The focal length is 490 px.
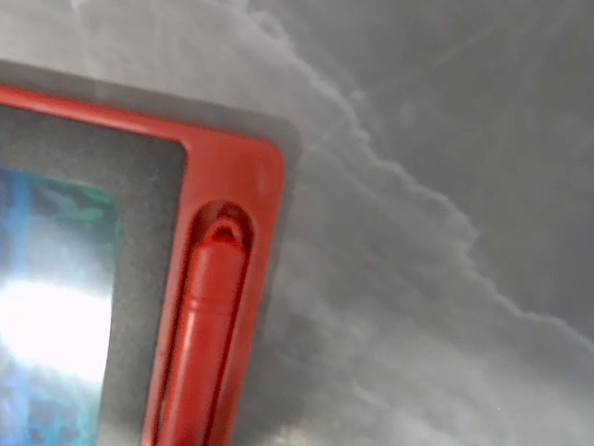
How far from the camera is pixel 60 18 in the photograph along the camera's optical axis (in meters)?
0.067

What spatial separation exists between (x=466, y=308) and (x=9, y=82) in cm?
8.2

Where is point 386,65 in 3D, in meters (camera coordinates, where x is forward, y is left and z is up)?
(0.078, -0.012, 0.021)

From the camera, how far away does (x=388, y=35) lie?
0.252 ft

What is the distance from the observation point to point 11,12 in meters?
0.066

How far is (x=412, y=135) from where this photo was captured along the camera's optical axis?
81 mm

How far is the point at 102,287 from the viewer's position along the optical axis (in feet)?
0.258

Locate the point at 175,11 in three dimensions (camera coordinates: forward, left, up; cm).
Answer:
(7.0, 1.8, 2.9)

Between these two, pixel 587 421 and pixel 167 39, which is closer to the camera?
pixel 167 39

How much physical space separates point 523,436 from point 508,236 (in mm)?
35

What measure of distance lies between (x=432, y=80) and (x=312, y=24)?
0.019m

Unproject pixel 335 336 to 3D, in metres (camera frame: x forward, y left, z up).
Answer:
(0.089, -0.006, -0.018)

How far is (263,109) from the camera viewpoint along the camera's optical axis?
7.6 cm

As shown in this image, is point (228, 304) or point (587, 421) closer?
point (228, 304)

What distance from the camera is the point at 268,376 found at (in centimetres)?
8.9

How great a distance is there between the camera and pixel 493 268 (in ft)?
0.294

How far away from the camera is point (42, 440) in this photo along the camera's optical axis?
0.085 m

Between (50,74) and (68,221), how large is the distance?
22 mm

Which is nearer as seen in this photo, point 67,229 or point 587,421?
point 67,229

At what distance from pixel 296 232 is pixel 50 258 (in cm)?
4.2

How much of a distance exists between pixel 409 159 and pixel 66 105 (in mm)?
53
